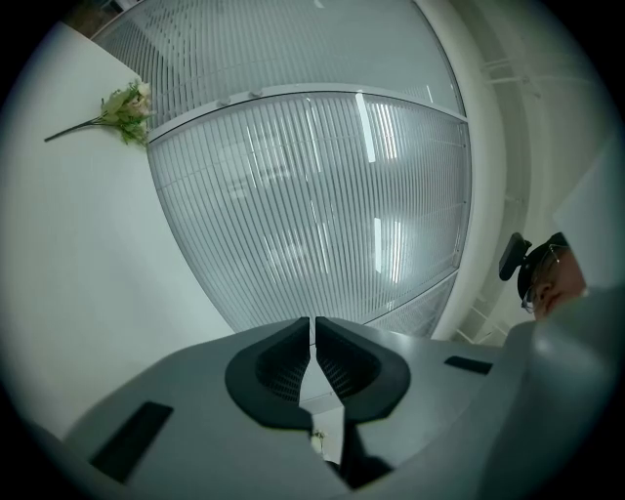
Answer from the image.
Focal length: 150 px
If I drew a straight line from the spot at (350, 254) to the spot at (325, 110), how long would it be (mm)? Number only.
529
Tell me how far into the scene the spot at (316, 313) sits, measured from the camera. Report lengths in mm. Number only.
665
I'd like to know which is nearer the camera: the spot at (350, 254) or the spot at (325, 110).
spot at (325, 110)
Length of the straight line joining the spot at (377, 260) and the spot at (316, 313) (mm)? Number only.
379
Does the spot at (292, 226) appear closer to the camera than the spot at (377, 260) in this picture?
yes
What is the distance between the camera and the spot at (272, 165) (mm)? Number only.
406
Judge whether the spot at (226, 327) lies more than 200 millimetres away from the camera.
yes
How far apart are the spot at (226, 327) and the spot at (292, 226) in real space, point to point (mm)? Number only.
513
